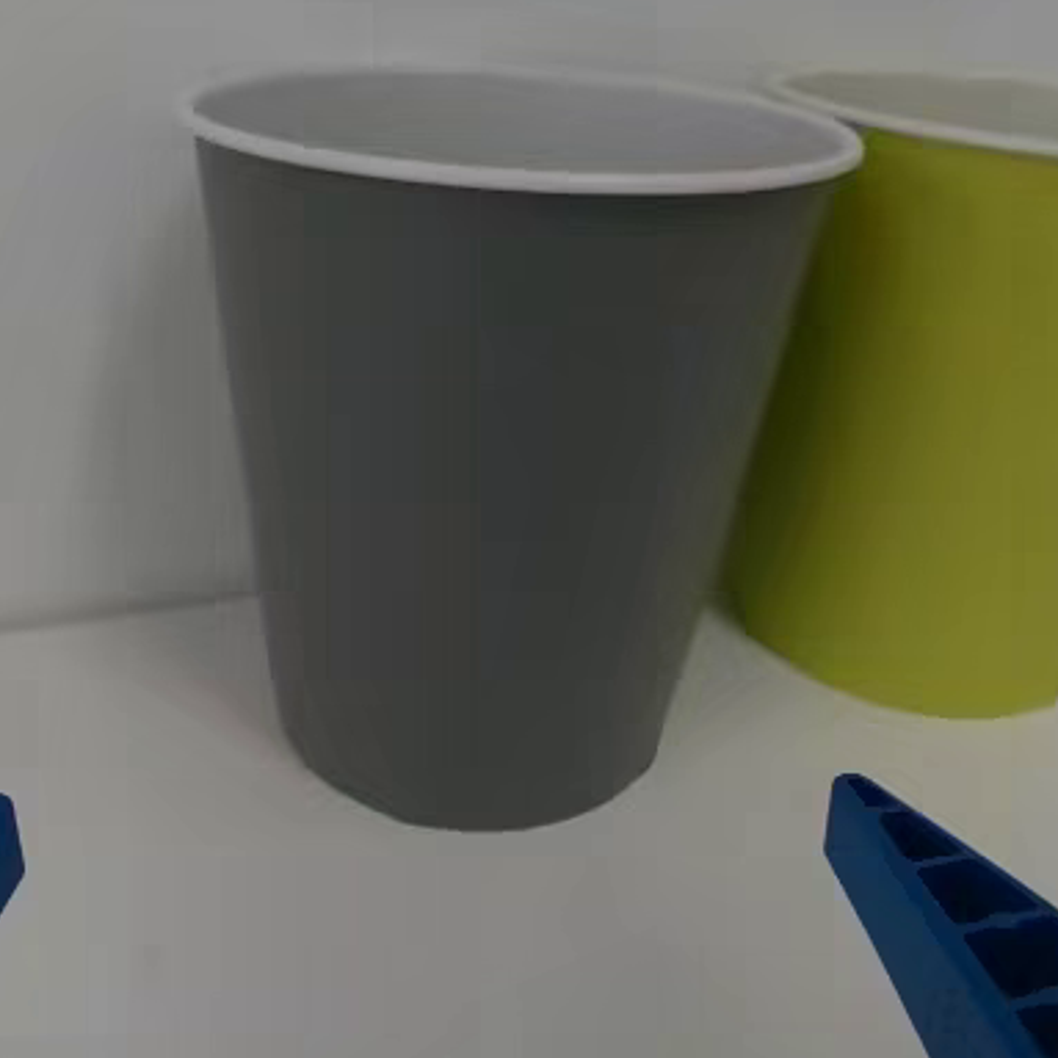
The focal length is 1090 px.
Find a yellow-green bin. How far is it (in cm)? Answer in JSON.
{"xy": [926, 468], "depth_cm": 39.6}
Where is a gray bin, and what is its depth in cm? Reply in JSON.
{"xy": [498, 421], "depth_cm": 29.1}
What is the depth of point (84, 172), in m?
0.40
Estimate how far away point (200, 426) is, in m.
0.46
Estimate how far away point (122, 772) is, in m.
0.40
